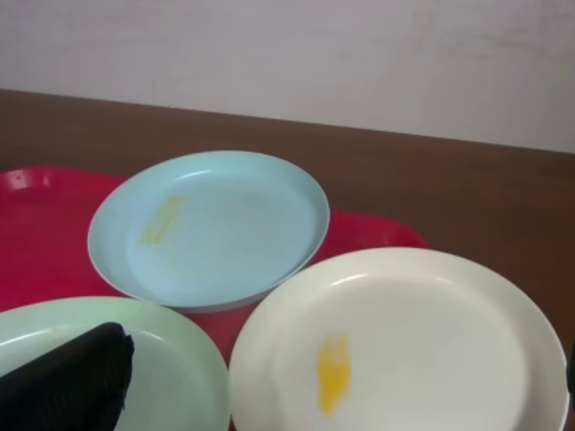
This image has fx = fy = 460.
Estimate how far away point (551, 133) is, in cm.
60.4
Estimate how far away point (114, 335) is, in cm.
8.9
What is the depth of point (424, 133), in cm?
62.5
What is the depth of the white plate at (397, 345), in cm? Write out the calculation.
Physical span ≈ 18.5 cm
Edges: (237, 342), (558, 342)
Span in pixels = 558 - 237 = 321 px
Depth = focal length · physical span / span in pixels = 460 · 18.5 / 321 = 26.5 cm
